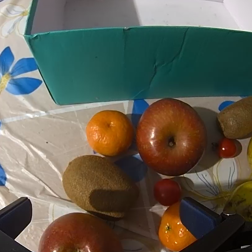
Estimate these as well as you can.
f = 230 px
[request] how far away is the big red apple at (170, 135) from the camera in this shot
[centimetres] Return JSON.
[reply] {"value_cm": 19.0}
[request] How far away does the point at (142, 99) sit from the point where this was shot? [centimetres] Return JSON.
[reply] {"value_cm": 25.9}
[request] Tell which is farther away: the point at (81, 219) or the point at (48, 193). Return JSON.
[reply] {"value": "point at (48, 193)"}
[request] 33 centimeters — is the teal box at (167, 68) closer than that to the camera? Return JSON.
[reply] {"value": true}
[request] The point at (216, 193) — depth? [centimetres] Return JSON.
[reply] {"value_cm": 21.8}
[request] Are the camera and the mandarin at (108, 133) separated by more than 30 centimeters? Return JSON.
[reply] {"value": false}
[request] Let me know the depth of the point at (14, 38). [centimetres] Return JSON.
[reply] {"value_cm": 30.3}
